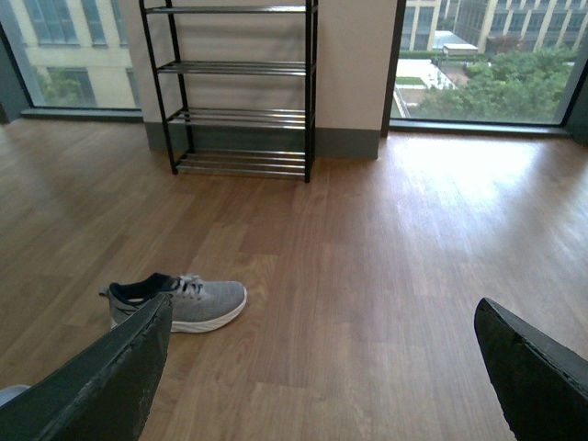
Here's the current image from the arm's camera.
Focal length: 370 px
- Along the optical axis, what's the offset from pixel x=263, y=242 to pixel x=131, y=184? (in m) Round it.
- Pixel x=131, y=184 is farther by 0.31 m.
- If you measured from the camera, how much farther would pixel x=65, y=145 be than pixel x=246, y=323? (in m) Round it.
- Just about 0.89 m.
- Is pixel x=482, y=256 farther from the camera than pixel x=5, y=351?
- Yep
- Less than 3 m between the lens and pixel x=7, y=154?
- Yep
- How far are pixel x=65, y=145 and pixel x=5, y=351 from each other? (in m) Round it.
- Around 1.22 m, point to point.
